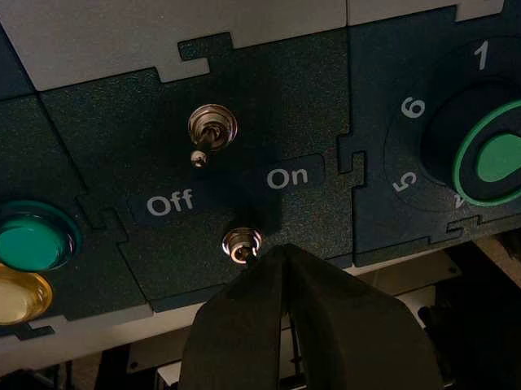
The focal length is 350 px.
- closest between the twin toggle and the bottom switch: The twin toggle
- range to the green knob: 12.4 cm
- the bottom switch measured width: 1.7 cm
